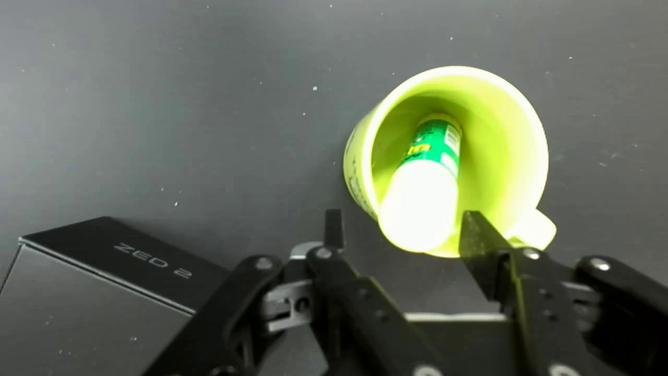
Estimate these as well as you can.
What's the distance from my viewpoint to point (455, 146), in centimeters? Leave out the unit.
20

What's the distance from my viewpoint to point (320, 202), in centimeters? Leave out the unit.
27

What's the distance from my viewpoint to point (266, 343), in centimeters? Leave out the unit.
12

